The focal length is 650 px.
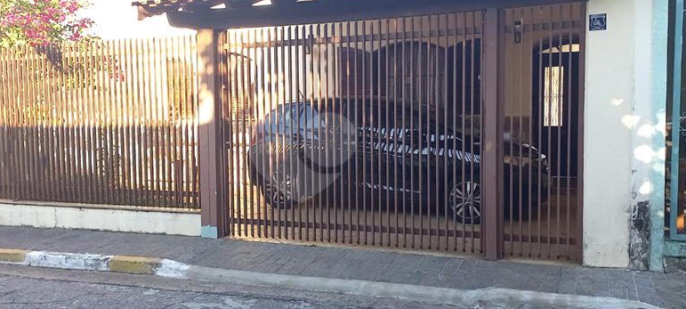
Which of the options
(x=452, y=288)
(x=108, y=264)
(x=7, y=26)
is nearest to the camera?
(x=452, y=288)

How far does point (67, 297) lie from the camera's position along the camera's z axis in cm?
557

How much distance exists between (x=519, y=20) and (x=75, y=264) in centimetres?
530

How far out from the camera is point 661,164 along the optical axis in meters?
5.97

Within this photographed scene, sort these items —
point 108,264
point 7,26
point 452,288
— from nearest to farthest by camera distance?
point 452,288
point 108,264
point 7,26

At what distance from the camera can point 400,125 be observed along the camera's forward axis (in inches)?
273

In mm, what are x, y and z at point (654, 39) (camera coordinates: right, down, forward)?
(2742, -1013, 5909)

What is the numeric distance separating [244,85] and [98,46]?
207 centimetres

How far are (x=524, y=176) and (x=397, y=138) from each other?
1423mm

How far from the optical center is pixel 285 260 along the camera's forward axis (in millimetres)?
6657

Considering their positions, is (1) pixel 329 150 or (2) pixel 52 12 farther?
(2) pixel 52 12

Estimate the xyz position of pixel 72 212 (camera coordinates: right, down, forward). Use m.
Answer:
(-3.50, 0.75, 8.16)

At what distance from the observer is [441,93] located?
6.72 m

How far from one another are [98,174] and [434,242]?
4301 millimetres

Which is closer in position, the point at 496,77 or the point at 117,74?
the point at 496,77

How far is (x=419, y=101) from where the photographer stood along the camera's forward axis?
6.74m

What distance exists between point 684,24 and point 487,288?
2.94m

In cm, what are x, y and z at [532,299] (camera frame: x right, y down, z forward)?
(153, 118, 536)

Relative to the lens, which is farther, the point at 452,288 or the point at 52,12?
the point at 52,12

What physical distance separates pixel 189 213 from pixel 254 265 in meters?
1.58

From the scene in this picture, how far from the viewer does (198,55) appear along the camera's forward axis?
7407 mm

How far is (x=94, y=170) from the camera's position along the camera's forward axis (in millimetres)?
8101

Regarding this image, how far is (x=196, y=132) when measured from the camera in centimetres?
767
